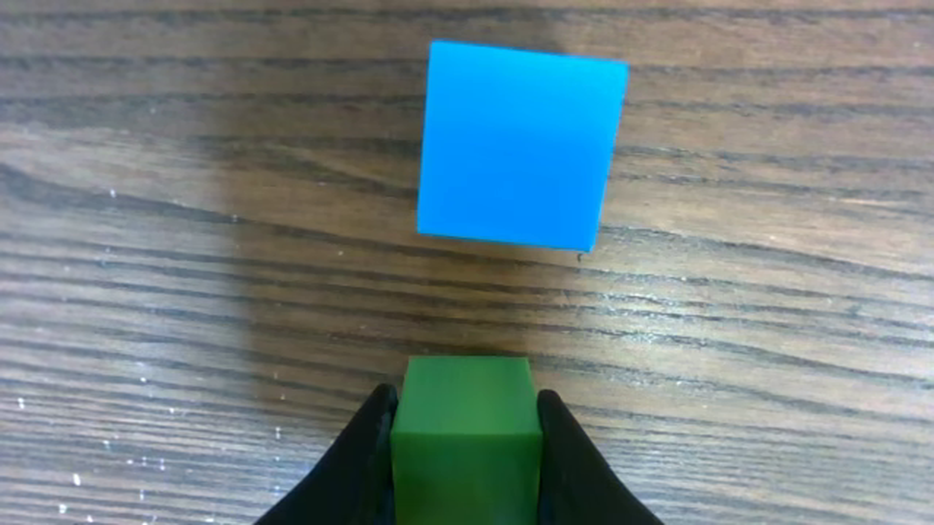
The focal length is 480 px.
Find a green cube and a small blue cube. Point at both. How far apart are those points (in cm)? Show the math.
Green cube: pixel (464, 438), depth ≈ 7.7 cm
Small blue cube: pixel (523, 110), depth ≈ 6.6 cm
Offset across the image ≈ 5.0 cm
Depth offset = 7.7 - 6.6 = 1.1 cm
Total distance = √(offset across the image² + depth offset²) = √(5.0² + 1.1²) = 5.1 cm
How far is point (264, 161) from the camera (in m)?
0.094
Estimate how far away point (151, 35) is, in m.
0.087
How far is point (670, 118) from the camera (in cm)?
8.9
